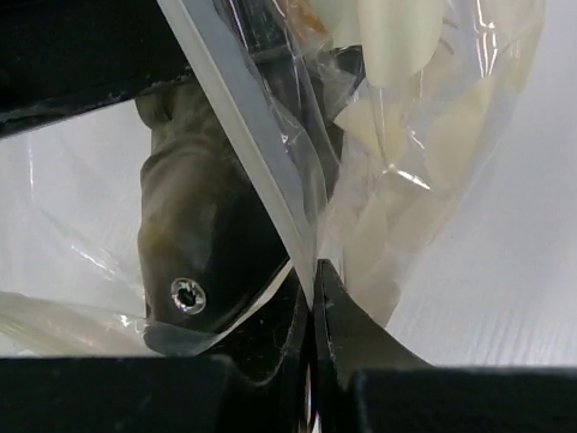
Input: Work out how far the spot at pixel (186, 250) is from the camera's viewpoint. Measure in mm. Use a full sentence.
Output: The camera sees the spot at pixel (186, 250) at a depth of 124 millimeters.
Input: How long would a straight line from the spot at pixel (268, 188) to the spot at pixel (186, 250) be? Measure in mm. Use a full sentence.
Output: The distance from the spot at pixel (268, 188) to the spot at pixel (186, 250) is 27 millimeters.
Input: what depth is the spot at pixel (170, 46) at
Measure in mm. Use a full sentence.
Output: Along the camera's viewing axis, the spot at pixel (170, 46) is 107 millimeters out.
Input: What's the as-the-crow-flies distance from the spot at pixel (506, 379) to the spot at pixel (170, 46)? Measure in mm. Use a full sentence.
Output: The estimated distance from the spot at pixel (170, 46) to the spot at pixel (506, 379) is 99 millimeters.
